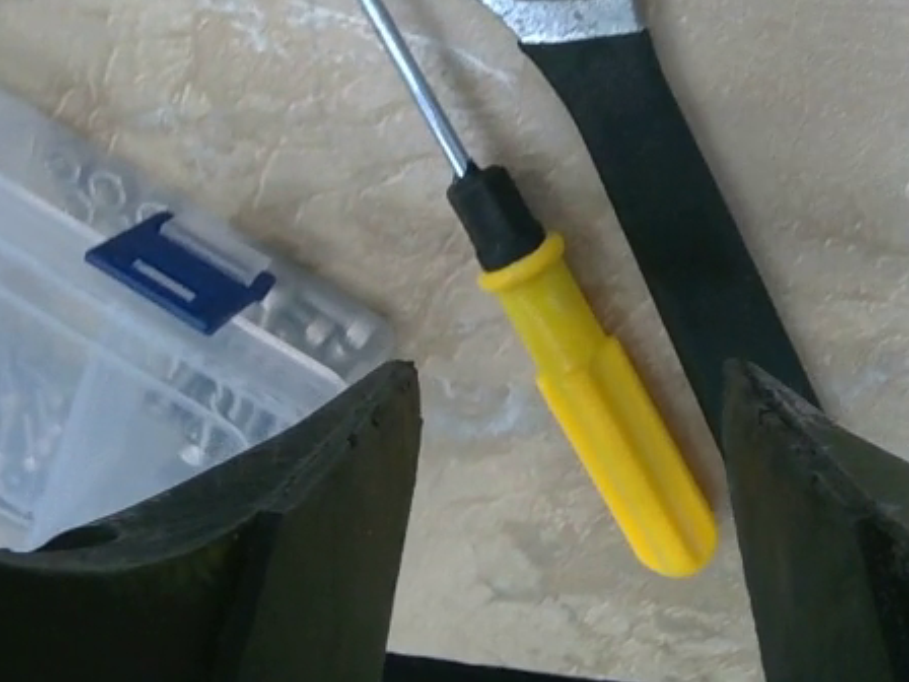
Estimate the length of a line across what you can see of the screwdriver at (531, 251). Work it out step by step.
Physical size ≈ 1.8 cm
Endpoints: (480, 281), (559, 236)
Size in pixels = √((559 - 480)² + (281 - 236)²) = 91 px
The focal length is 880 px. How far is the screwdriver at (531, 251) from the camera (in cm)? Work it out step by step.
Depth = focal length × physical size / size in pixels = 880 × 1.8 / 91 = 17.4 cm
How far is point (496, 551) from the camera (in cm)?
21.9
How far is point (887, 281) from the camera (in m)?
0.173
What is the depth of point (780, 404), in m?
0.118
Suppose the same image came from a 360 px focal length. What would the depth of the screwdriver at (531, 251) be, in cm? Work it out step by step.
Depth = focal length × physical size / size in pixels = 360 × 1.8 / 91 = 7.1 cm
